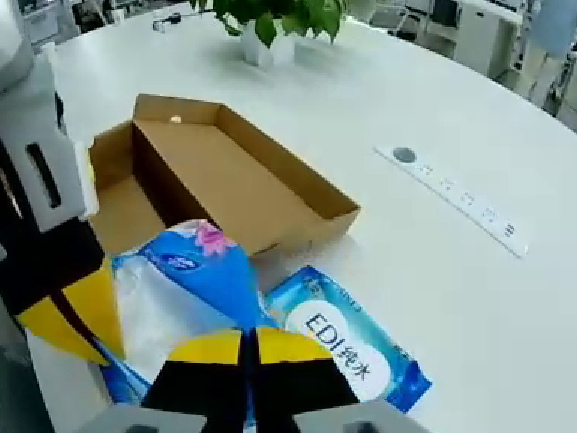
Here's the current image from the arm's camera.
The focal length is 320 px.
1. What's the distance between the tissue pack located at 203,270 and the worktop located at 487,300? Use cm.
About 34.1 centimeters.
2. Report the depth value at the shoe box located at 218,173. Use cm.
About 36.3 centimeters.
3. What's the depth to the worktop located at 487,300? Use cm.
About 31.7 centimeters.
